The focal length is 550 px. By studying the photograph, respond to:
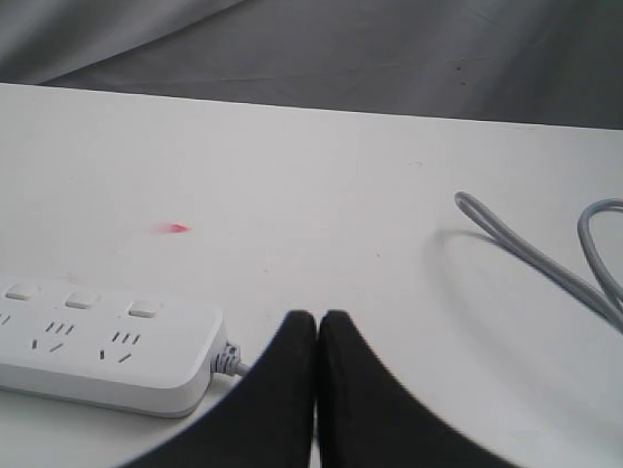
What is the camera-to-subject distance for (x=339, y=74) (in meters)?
1.215

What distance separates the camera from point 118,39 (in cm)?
122.1

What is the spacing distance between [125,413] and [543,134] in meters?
0.542

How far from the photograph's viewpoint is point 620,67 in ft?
3.689

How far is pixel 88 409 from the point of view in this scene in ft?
1.052

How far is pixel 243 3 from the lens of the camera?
1150 millimetres

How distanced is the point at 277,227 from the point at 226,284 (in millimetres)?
85

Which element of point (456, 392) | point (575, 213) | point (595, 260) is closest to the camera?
point (456, 392)

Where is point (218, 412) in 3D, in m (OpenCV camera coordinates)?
(-0.013, 0.024, 0.076)

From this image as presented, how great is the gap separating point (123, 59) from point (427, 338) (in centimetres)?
111.2

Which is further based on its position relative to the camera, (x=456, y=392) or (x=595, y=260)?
(x=595, y=260)

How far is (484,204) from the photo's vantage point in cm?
51.5

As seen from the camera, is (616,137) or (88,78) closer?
(616,137)

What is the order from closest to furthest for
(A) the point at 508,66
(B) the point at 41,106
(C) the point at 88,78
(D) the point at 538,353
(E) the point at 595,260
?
1. (D) the point at 538,353
2. (E) the point at 595,260
3. (B) the point at 41,106
4. (A) the point at 508,66
5. (C) the point at 88,78

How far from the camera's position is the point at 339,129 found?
0.651m

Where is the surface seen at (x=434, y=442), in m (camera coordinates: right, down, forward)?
(0.015, 0.025, 0.067)

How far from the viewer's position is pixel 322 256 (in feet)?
1.458

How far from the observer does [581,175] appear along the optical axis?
22.19 inches

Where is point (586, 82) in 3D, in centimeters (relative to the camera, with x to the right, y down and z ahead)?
(57.2, -31.5, 115.3)

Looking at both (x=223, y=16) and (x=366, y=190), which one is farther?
(x=223, y=16)

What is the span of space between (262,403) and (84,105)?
0.706 meters

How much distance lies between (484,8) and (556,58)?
0.601ft

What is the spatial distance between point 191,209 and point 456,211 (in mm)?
241
